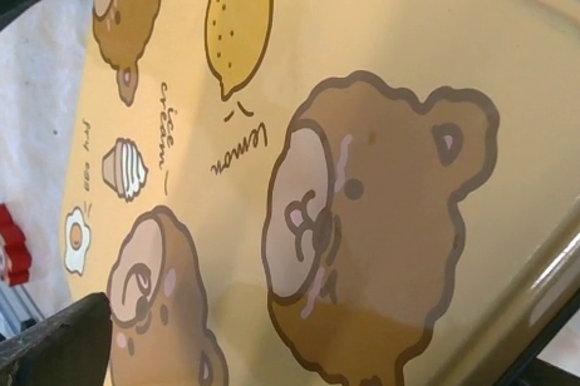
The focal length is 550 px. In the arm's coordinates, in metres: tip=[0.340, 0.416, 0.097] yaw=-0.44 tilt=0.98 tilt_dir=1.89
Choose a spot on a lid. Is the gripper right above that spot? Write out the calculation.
Lid: at (382, 129)
Spot straight below the gripper: (255, 302)
Gap right in the image ≈ 0.052 m
Gap up in the image ≈ 0.049 m
Image right, in the arm's axes = (cos(yaw), sin(yaw)) = (cos(-0.44), sin(-0.44)) = (0.905, -0.426)
Image up, in the arm's axes = (-sin(yaw), cos(yaw)) = (0.426, 0.905)
Move = gap right · image right + gap up · image up = 0.052 · (0.905, -0.426) + 0.049 · (0.426, 0.905) = (0.068, 0.022) m
Target = tip + move = (0.340, 0.416) + (0.068, 0.022) = (0.408, 0.438) m
Distance to move = √(0.068² + 0.022²) = 0.071 m
Lined up (within 0.02 m)? 0.071 ≥ 0.02, so no
